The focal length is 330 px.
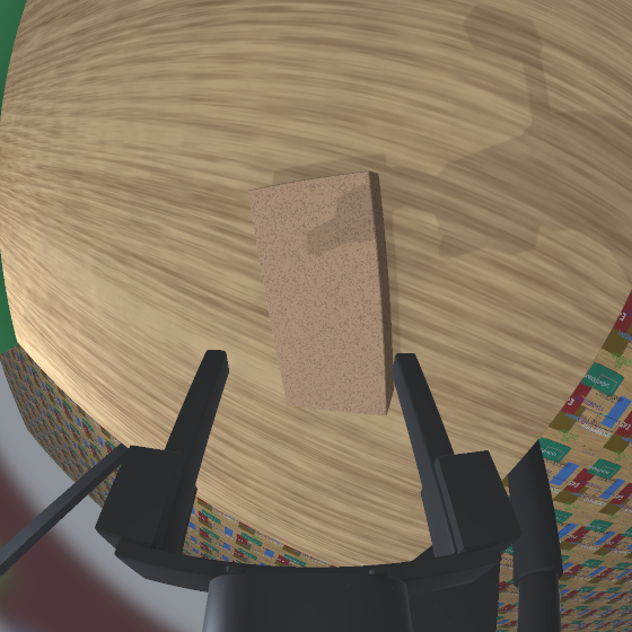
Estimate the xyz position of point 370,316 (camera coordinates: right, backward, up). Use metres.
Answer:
(0.042, -0.252, 0.000)

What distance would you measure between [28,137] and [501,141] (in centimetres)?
76.7

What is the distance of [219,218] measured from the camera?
1.037 feet

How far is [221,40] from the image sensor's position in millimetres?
241

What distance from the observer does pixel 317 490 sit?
1.373ft

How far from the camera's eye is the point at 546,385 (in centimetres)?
25.7

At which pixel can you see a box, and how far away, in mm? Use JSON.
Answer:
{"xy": [327, 290], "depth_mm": 257}

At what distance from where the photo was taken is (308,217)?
0.24 meters

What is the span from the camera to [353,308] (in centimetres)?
25.5

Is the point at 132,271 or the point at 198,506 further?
the point at 198,506

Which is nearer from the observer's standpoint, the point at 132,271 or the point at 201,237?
the point at 201,237

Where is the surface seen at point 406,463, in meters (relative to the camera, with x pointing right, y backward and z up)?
(0.106, -0.346, -0.172)

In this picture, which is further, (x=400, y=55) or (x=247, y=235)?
(x=247, y=235)

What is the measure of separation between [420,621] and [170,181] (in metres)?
1.57

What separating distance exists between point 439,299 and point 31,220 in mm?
737

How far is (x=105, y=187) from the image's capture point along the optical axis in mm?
361

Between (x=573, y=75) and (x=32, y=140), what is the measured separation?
2.641 ft

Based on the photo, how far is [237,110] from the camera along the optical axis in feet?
0.87
